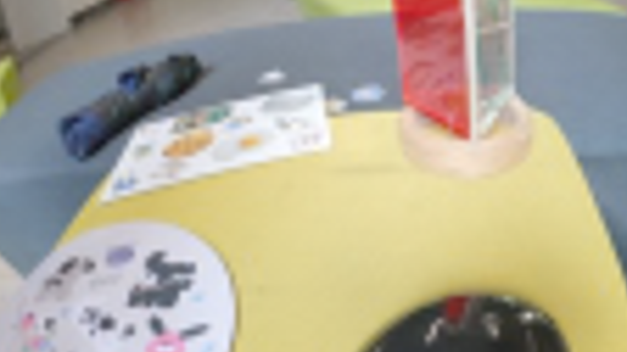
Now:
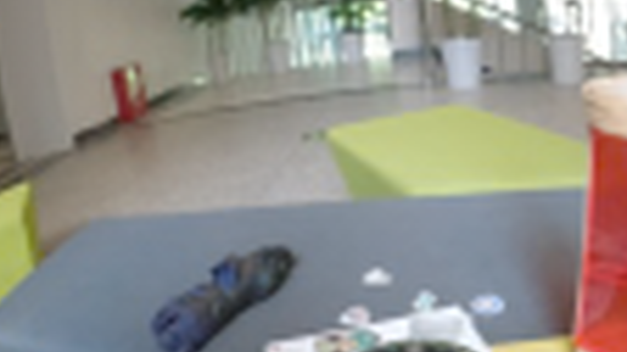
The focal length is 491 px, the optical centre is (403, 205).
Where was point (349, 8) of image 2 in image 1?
out of view
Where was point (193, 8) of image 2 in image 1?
out of view
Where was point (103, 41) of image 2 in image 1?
out of view
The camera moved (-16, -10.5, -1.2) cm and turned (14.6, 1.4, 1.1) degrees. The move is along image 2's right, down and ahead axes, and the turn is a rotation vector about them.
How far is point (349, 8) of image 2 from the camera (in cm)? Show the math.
In image 1: out of view, so can't triangulate
Depth ≈ 568.6 cm
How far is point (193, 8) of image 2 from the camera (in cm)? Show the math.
In image 1: out of view, so can't triangulate
Depth ≈ 569.8 cm
